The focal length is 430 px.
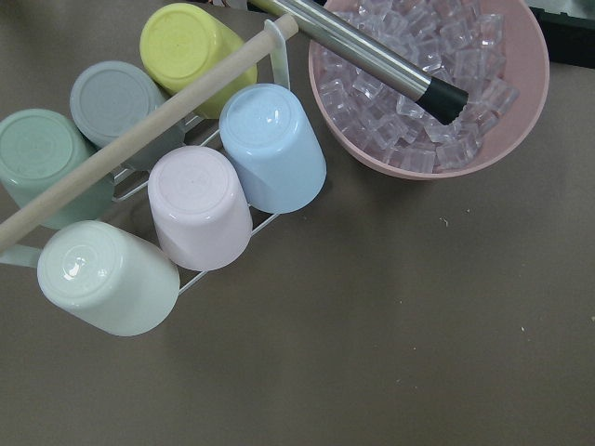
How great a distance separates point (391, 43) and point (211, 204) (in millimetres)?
224

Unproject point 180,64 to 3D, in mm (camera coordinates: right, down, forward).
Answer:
(-79, -109, 292)

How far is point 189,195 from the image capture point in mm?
273

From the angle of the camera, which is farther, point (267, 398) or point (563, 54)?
point (563, 54)

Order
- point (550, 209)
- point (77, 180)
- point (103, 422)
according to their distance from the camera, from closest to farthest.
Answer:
1. point (77, 180)
2. point (103, 422)
3. point (550, 209)

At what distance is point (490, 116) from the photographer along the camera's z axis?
1.314 feet

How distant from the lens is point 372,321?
0.42 m

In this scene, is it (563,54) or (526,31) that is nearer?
(526,31)

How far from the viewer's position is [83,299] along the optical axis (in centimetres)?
26.1

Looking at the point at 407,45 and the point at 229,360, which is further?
the point at 229,360

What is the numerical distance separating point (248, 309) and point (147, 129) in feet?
0.70

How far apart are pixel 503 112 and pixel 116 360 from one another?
0.43m

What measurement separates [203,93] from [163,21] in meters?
0.06

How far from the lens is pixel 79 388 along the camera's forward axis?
16.12 inches

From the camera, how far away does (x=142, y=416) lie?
1.331 feet

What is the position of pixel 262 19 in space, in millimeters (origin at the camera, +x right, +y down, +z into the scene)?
(-38, -223, 468)

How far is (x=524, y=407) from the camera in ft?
1.33

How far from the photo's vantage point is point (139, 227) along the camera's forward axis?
43.4cm

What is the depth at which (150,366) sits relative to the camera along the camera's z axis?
413mm

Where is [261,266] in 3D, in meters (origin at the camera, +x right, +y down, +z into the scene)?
(-0.036, 0.040, 0.427)

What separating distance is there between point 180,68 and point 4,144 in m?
0.12

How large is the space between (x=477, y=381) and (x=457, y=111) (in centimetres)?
25.1

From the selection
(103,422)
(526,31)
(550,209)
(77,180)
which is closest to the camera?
(77,180)
